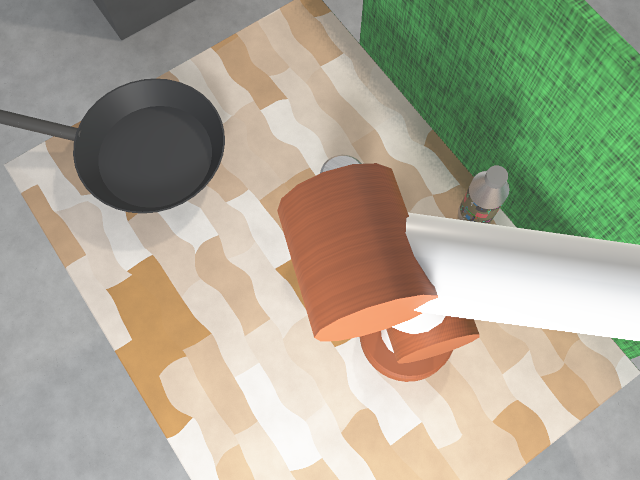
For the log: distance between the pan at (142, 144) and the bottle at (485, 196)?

55.8 centimetres

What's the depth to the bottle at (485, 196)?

95.5 centimetres

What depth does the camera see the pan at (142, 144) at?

110.3 centimetres

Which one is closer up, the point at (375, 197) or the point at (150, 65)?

The point at (375, 197)

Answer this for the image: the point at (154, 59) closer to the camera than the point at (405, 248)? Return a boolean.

False

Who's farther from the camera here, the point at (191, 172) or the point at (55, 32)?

The point at (55, 32)

